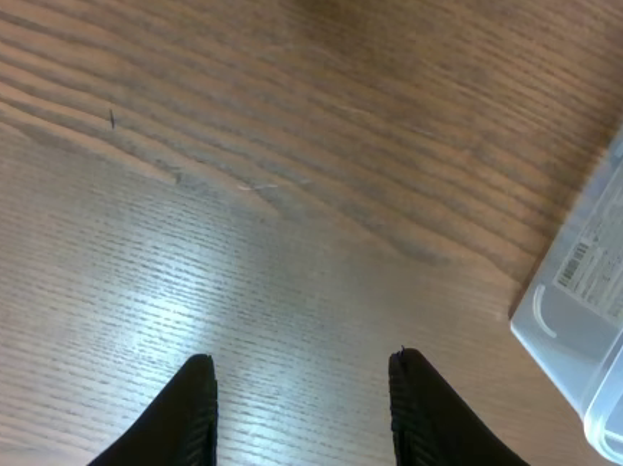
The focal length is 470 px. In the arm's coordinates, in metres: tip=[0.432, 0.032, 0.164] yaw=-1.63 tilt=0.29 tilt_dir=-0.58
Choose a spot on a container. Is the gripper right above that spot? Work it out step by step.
Container: pixel (609, 358)
Where the gripper would land: (280, 205)
Error right in the image ≈ 0.139 m
Error up in the image ≈ -0.053 m
Image right, in the arm's axes = (cos(yaw), sin(yaw)) = (cos(-1.63), sin(-1.63)) = (-0.059, -0.998)
Image up, in the arm's axes = (-sin(yaw), cos(yaw)) = (0.998, -0.059)
Move = error right × image right + error up × image up = 0.139 × (-0.059, -0.998) + (-0.053) × (0.998, -0.059) = (-0.061, -0.136) m
Target = tip + move = (0.432, 0.032) + (-0.061, -0.136) = (0.371, -0.104) m
Distance to move = √((-0.061)² + (-0.136)²) = 0.149 m
Lined up (within 0.02 m)? 0.149 ≥ 0.02, so no
